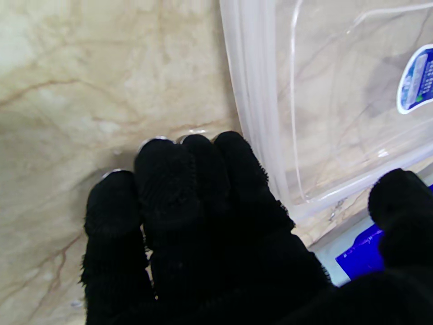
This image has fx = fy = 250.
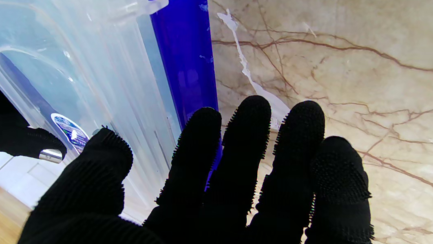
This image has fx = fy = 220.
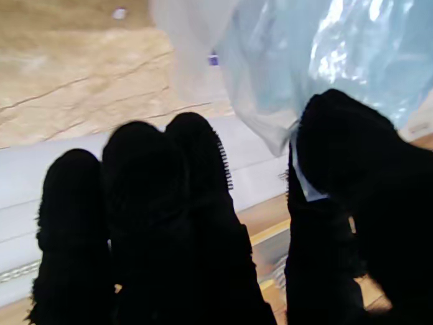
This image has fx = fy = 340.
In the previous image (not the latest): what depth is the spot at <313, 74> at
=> 12.3 centimetres from the camera.
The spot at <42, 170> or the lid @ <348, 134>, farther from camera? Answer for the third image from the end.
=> My answer is the lid @ <348, 134>.
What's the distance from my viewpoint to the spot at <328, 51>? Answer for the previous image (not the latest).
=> About 11.3 centimetres from the camera.
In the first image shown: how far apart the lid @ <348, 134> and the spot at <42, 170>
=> I get 15.3 centimetres.
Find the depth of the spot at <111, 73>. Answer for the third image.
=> 23.4 centimetres or so.
